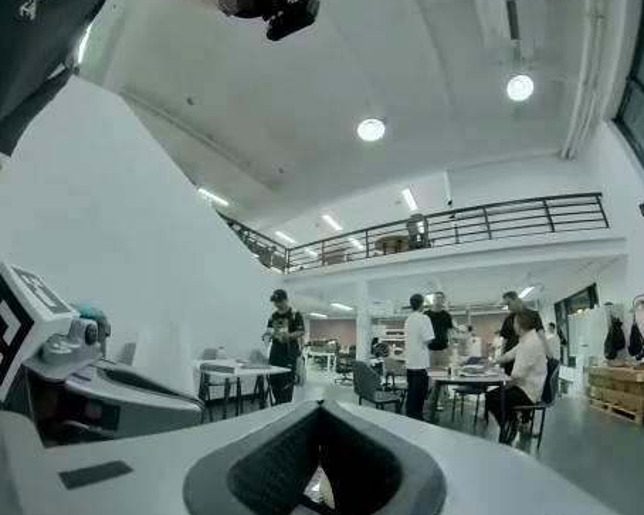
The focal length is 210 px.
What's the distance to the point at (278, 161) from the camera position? 6.00 m
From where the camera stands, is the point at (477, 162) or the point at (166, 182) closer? The point at (166, 182)
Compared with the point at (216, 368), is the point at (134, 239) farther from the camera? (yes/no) Yes
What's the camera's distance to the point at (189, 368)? 0.40 m
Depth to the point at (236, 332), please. 2.85 m
